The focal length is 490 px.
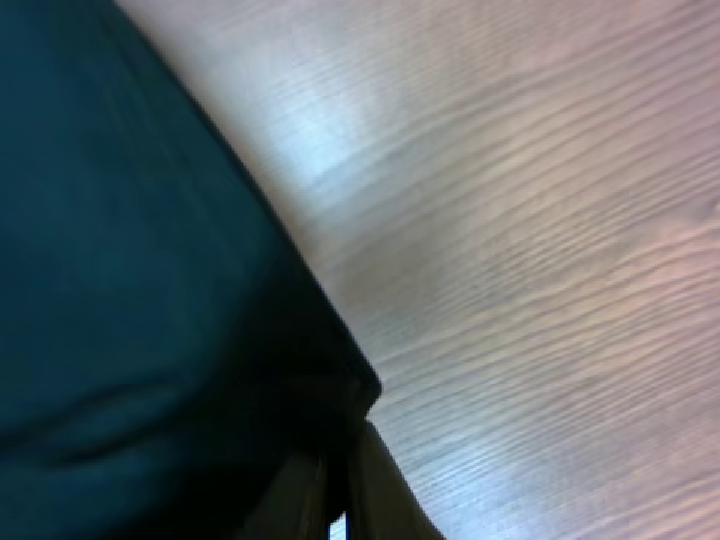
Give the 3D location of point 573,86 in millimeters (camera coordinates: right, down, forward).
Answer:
(121, -104, 280)

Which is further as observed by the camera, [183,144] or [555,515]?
[555,515]

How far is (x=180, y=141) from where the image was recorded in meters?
0.25

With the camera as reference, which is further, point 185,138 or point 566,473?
point 566,473

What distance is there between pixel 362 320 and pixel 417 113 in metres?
0.12

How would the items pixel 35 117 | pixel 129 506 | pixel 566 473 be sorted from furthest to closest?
pixel 566 473 > pixel 129 506 > pixel 35 117

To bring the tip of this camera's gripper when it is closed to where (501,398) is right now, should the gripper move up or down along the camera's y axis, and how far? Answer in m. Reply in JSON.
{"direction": "down", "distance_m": 0.045}

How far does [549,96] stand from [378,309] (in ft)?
0.51

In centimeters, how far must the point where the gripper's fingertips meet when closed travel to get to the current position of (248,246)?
18.5

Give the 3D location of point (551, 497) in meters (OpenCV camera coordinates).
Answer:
(0.122, 0.146, 0.317)

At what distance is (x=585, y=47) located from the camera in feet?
0.91

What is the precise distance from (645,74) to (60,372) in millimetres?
366

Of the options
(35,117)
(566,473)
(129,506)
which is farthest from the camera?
(566,473)

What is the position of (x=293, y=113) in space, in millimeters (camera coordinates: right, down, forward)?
(-38, -89, 274)

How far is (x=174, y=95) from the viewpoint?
253mm

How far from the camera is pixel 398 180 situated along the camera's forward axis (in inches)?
11.11

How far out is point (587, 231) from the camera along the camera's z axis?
0.29 meters

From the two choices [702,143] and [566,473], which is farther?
[566,473]

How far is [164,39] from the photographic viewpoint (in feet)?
0.87

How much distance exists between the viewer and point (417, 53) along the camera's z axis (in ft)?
0.90

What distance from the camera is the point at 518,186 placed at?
11.28 inches

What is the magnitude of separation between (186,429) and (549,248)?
23.4cm

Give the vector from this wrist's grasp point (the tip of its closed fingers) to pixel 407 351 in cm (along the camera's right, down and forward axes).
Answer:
(3.3, 1.5, 20.3)

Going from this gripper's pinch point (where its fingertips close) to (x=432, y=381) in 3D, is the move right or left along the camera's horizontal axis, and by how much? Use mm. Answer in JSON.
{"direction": "right", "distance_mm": 49}

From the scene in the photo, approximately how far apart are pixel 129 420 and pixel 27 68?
0.19 metres

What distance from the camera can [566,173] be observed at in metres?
0.29

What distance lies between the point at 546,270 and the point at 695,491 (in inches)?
7.01
